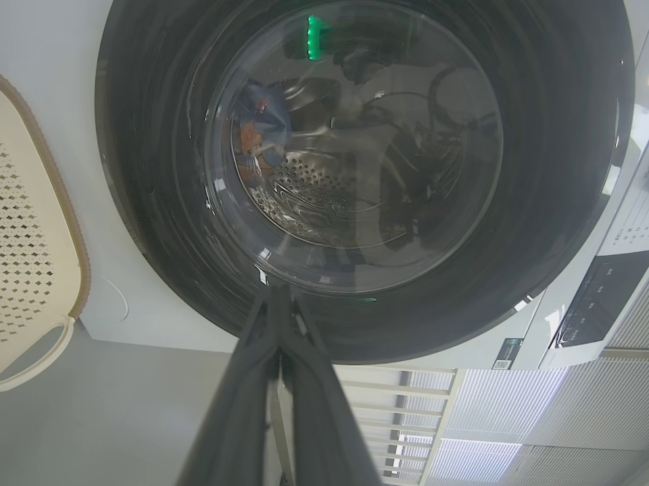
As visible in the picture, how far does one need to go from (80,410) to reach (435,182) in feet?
2.126

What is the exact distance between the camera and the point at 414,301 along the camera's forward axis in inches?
15.50

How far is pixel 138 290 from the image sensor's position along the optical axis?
44.6 centimetres

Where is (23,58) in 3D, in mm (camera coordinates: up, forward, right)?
(186, 285, -300)

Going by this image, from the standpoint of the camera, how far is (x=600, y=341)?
44.4cm

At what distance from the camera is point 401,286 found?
391 millimetres

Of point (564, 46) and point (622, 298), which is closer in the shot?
point (564, 46)

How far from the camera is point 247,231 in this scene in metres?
0.396

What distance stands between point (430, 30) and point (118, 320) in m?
0.551

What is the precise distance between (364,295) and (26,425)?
505 mm

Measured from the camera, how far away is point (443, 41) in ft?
0.928

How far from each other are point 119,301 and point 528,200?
0.524m

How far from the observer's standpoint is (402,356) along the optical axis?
1.340ft

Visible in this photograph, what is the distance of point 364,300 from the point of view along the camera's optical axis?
39.9cm

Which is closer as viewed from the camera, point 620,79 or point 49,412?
point 620,79

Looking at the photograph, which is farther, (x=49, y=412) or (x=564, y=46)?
(x=49, y=412)

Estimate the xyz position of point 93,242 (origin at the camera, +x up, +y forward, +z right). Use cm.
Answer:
(0.0, 40.5, -30.4)

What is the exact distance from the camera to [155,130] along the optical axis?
0.952 ft

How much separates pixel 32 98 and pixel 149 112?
0.155 m

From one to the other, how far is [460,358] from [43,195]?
563mm

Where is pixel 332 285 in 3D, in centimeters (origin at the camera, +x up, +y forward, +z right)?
(-5.1, 40.8, 0.9)
